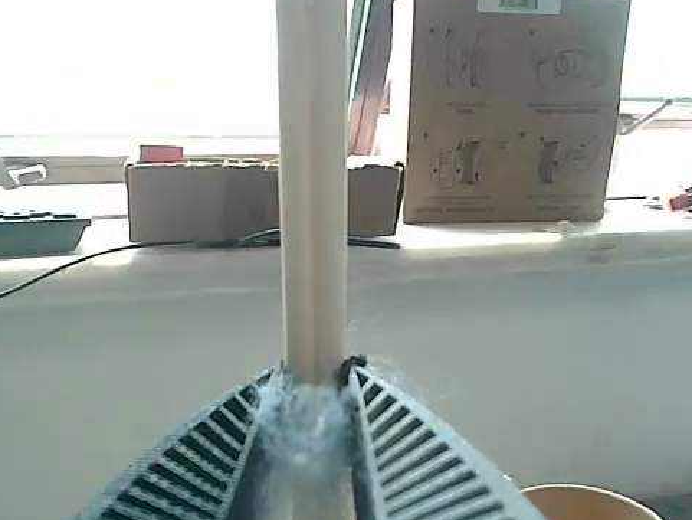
Seen from the camera, of pixel <253, 123> and the cardboard box at <515, 104> the further one is pixel <253, 123>.
The distance between the lens and the white label at <518, 2> is 52 cm.
By my estimate, pixel <263, 418> is 12 cm from the camera.
Pixel <650, 379> is more remote from the camera than pixel <423, 334> by 10 cm.
The range from the camera to pixel <655, 136> is 113 cm.
The distance from the camera to pixel <522, 330> comes out to 55 cm.
Along the camera's viewing axis, pixel <111, 291> is 39 cm out.
